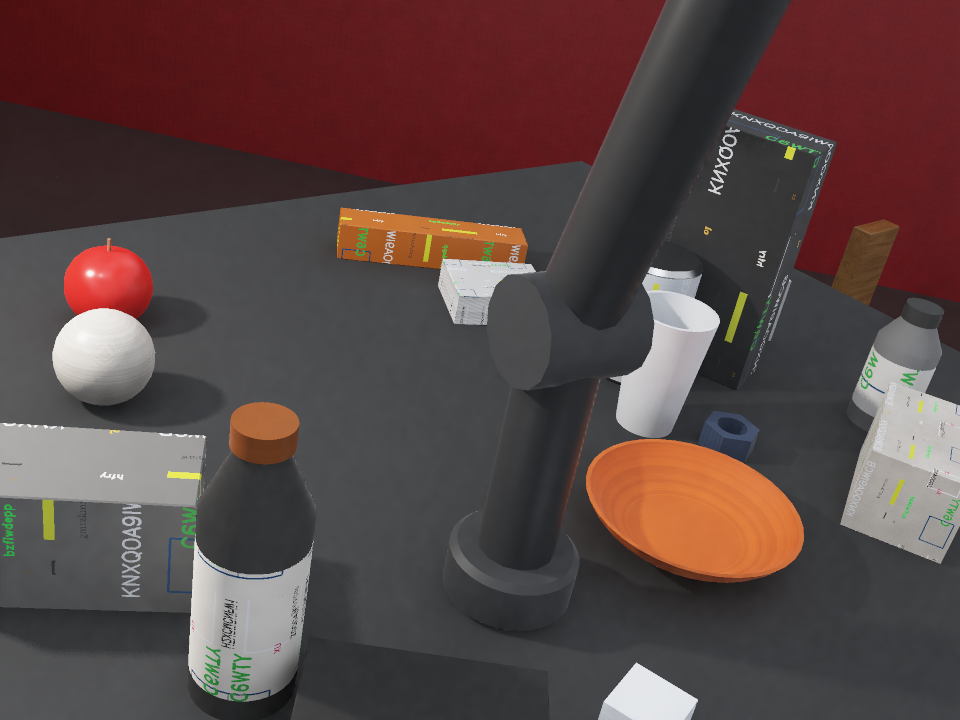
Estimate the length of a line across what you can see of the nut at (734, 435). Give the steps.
Real size ≈ 4.0 cm
Opposite edges: (704, 423), (754, 443)
Size in the image = sqrt((754 - 704)^2 + (443 - 423)^2) = 54 px
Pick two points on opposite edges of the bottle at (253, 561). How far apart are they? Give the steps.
Real size ≈ 5.3 cm
Opposite edges: (194, 556), (309, 567)
Size in the image = sqrt((309 - 194)^2 + (567 - 556)^2) = 116 px
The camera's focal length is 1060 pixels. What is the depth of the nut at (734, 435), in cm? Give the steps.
Depth = focal length * real size / size in the image = 1060 * 4.0 / 54 = 78.5 cm
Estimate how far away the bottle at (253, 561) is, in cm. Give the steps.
Depth = focal length * real size / size in the image = 1060 * 5.3 / 116 = 48.4 cm
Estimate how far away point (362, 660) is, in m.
0.525
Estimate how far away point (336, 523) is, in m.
0.670
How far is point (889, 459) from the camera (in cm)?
73.2
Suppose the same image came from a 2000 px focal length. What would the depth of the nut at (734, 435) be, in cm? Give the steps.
Depth = focal length * real size / size in the image = 2000 * 4.0 / 54 = 148.1 cm
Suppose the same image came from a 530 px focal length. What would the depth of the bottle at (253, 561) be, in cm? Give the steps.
Depth = focal length * real size / size in the image = 530 * 5.3 / 116 = 24.2 cm
